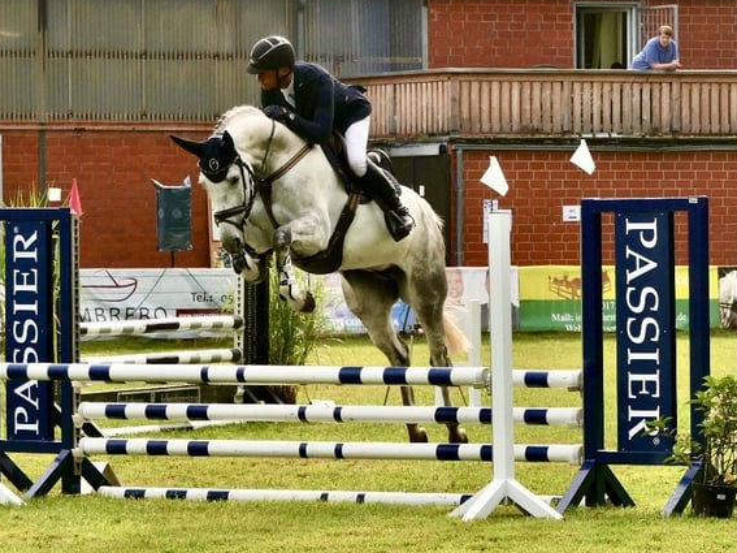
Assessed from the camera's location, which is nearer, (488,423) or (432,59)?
(488,423)

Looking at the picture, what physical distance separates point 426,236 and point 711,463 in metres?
3.01

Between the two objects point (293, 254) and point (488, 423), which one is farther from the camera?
point (293, 254)

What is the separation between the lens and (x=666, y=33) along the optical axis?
88.8ft

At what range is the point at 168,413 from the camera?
22.5 ft

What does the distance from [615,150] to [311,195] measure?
1991 cm

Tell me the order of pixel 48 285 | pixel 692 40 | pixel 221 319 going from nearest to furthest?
pixel 48 285 → pixel 221 319 → pixel 692 40

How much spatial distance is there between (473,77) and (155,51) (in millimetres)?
6302

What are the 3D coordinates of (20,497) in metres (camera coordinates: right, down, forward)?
(-1.54, 0.98, 7.09)

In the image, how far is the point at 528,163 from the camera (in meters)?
27.2

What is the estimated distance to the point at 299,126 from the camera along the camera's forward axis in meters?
8.02

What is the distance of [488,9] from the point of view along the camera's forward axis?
30793 millimetres

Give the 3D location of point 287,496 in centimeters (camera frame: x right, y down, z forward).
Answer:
(-35, 95, 694)

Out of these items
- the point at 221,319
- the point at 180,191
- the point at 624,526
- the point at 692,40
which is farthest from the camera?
the point at 692,40

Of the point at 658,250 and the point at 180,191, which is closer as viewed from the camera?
the point at 658,250

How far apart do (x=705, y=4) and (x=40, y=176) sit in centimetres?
1340

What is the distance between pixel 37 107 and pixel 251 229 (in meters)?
21.8

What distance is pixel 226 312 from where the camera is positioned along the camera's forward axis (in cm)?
1348

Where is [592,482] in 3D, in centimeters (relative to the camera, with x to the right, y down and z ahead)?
(90, 83, 648)

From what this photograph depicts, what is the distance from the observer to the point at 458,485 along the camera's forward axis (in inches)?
301

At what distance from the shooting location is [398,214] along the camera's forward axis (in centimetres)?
855

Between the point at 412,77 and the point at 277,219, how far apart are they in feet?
64.8

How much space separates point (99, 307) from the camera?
20785 mm
